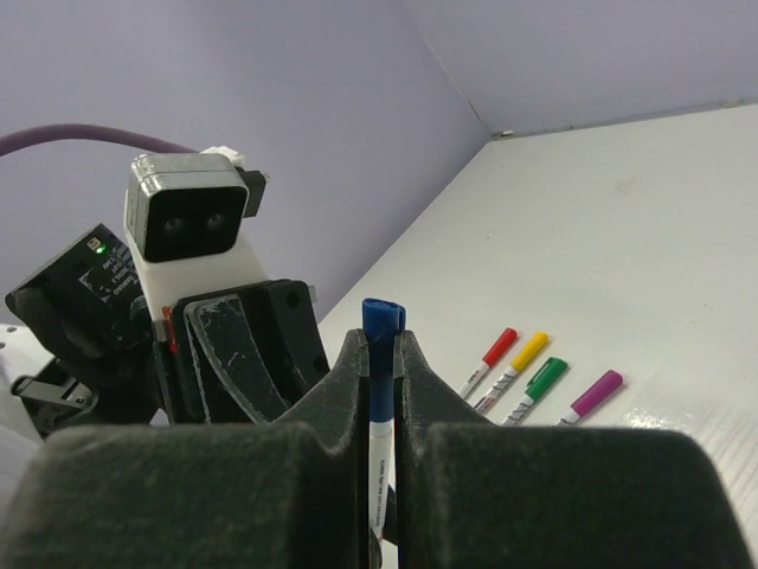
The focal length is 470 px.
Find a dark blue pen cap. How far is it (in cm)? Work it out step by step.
Pixel: (383, 317)
Opposite edges: (384, 301), (384, 421)
Span in pixels = 421 - 301 = 120 px
Actual span ~ 3.5 cm
Depth = focal length * actual span / span in pixels = 470 * 3.5 / 120 = 13.7 cm
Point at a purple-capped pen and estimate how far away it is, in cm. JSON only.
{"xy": [611, 379], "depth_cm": 33.8}
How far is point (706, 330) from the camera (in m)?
0.325
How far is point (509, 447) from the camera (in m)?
0.034
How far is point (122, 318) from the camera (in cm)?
23.9
